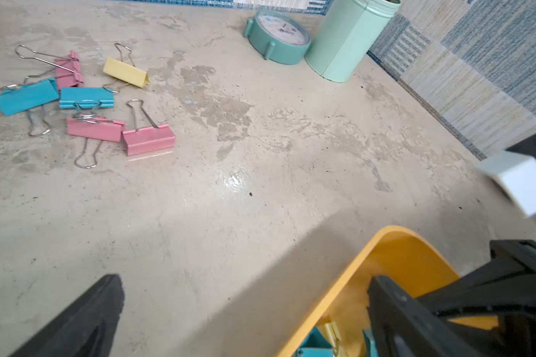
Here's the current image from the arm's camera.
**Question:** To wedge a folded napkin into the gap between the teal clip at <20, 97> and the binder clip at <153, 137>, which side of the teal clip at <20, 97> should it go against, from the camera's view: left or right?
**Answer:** right

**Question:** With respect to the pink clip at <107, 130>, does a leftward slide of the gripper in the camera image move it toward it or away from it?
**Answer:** toward it

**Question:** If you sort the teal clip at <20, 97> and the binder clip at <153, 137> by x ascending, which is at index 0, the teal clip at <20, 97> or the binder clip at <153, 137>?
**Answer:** the teal clip

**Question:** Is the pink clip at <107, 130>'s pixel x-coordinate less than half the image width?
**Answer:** yes

